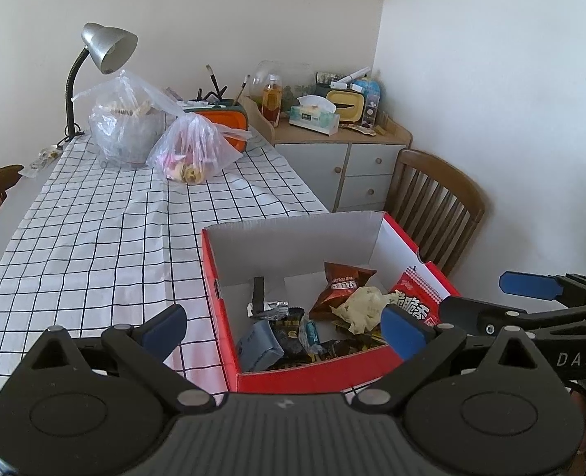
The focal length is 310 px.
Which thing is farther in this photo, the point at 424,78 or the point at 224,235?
the point at 424,78

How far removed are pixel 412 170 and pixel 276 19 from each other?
31.22 inches

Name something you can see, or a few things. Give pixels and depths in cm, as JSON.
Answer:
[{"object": "grey desk lamp", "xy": [105, 48], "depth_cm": 56.8}, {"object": "wooden chair", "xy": [435, 206], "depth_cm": 105.8}, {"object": "red packet", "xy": [417, 295], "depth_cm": 37.6}, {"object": "red cardboard box", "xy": [222, 322], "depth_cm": 27.6}, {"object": "pale crumpled wrapper", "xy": [364, 307], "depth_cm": 36.0}, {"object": "cluttered sideboard", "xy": [345, 157], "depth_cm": 105.9}]

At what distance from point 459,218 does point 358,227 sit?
65.0 centimetres

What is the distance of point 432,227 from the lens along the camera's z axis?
3.510 ft

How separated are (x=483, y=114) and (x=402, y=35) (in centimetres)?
51.8

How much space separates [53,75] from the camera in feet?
2.351

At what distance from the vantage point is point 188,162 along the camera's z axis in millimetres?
656

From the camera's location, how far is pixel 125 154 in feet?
2.243

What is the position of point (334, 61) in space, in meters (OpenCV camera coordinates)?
(0.183, -0.756, 1.158)

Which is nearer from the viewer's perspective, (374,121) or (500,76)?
(500,76)

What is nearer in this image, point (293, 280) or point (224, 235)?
point (224, 235)

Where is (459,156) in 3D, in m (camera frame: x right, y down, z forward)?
(0.594, -0.286, 0.953)

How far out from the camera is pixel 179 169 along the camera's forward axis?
661 millimetres

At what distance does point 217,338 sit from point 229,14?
42.62 inches

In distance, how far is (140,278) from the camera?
1.398ft

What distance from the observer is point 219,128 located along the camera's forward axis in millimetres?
666

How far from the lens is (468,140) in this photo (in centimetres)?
89.9
